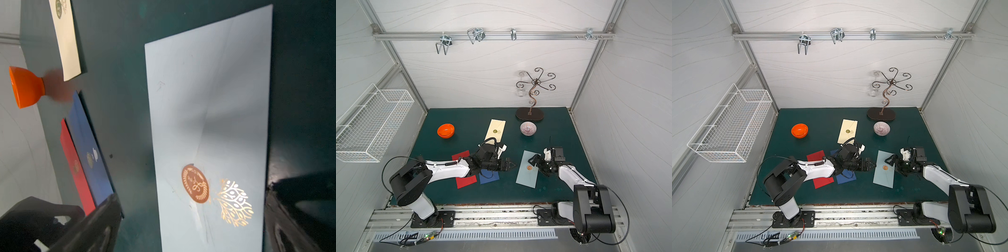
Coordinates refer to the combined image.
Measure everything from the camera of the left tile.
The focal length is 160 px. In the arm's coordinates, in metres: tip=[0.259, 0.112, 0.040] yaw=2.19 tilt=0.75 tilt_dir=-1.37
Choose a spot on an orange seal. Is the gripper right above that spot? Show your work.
Orange seal: at (195, 184)
Spot straight below the gripper: (216, 180)
Error right in the image ≈ -0.021 m
Error up in the image ≈ -0.012 m
Image right, in the arm's axes = (cos(yaw), sin(yaw)) = (cos(2.19), sin(2.19)) = (-0.580, 0.814)
Image up, in the arm's axes = (-sin(yaw), cos(yaw)) = (-0.814, -0.580)
Move = error right × image right + error up × image up = -0.021 × (-0.580, 0.814) + (-0.012) × (-0.814, -0.580) = (0.022, -0.010) m
New position = tip + move = (0.259, 0.112) + (0.022, -0.010) = (0.281, 0.102) m
Distance to move = √(0.022² + (-0.010)²) = 0.024 m
Lined up (within 0.02 m)? 0.024 ≥ 0.02, so no
